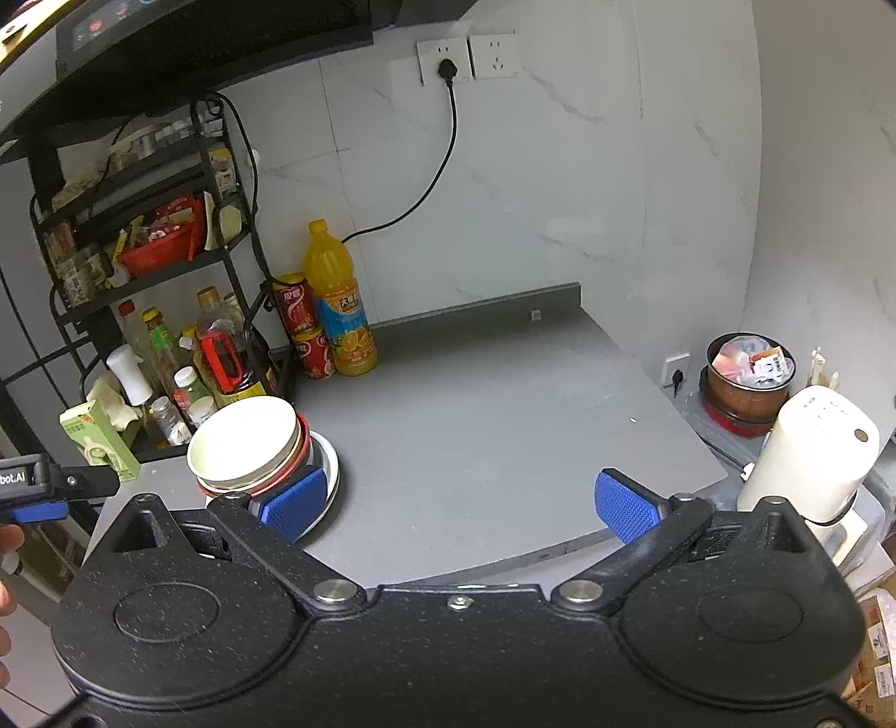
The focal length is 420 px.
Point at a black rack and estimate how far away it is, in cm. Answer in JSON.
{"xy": [191, 173], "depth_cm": 52.1}
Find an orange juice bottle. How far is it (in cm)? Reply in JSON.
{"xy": [328, 264], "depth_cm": 61.6}
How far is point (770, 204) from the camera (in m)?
0.745
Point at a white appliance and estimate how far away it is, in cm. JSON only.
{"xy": [804, 453], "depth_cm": 44.0}
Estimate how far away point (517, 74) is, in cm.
56.4
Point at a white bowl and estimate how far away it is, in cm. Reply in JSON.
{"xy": [253, 433], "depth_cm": 45.9}
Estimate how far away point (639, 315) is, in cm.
89.8
